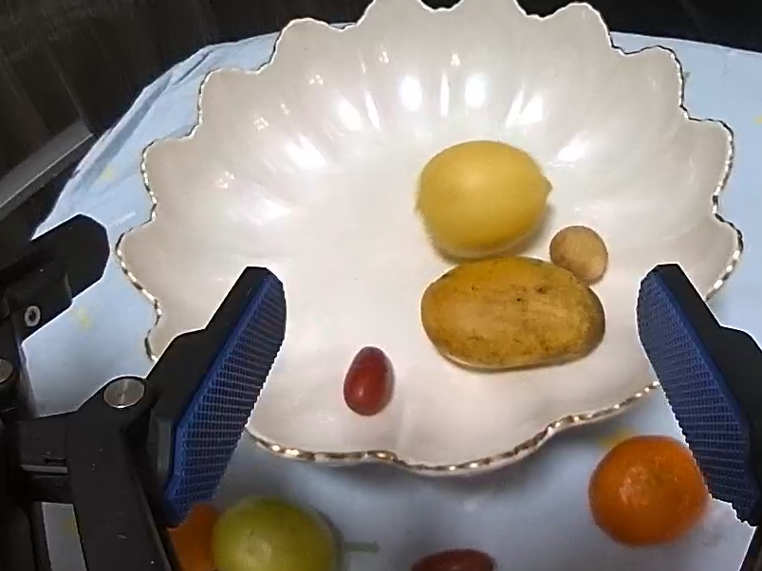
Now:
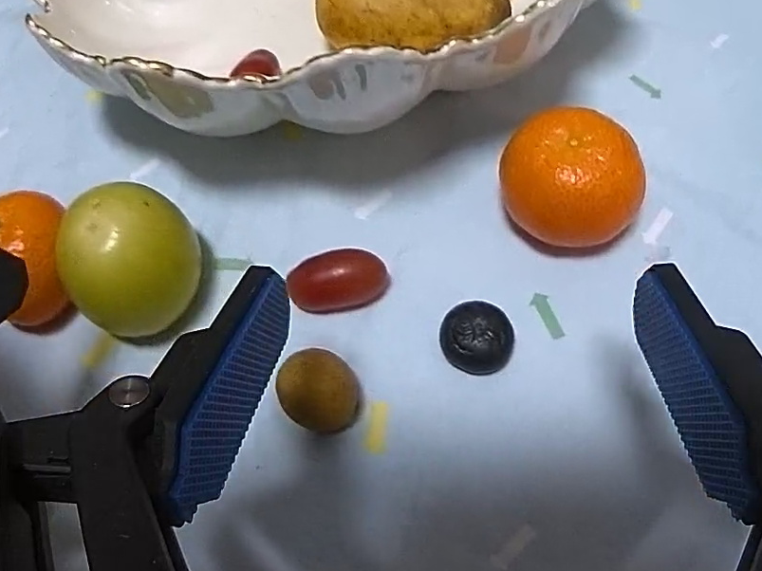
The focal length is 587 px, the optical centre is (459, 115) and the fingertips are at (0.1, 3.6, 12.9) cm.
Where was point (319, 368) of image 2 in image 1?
out of view
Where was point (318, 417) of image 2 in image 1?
out of view
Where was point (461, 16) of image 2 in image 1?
[560, 338]
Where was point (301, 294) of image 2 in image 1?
out of view
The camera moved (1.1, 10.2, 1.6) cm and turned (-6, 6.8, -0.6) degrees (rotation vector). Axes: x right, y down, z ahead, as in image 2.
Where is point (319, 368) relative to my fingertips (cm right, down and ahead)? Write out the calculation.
Match in image 1: out of view, so can't triangulate
Estimated depth ≈ 13.9 cm
Right of the camera ≈ -3.7 cm
Down from the camera ≈ 6.6 cm
From the fingertips = (right, down, depth) - fingertips = (-3.7, 6.6, 13.9) - (0.1, 3.6, 12.9) = (-3.8, 3.0, 1.0) cm
If I closed now, would that point be between the fingertips? no
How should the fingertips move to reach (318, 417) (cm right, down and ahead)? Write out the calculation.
Match in image 1: out of view, so can't triangulate
Estimated depth ≈ 13.4 cm
Right of the camera ≈ -3.7 cm
Down from the camera ≈ 7.8 cm
From the fingertips = (right, down, depth) - fingertips = (-3.7, 7.8, 13.4) - (0.1, 3.6, 12.9) = (-3.8, 4.2, 0.5) cm
If I closed now, would that point be between the fingertips? no
